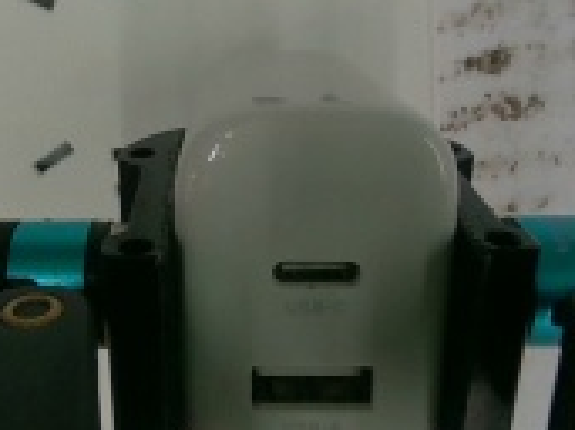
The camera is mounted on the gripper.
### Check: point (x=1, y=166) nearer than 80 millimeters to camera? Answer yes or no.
No.

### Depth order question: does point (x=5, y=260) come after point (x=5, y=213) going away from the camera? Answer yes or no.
No.

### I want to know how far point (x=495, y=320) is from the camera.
84 millimeters.

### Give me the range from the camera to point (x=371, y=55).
129 millimeters.

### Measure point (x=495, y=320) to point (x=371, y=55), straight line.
60 millimeters.

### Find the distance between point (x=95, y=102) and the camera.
123 millimeters.

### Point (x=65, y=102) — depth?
122 millimeters.

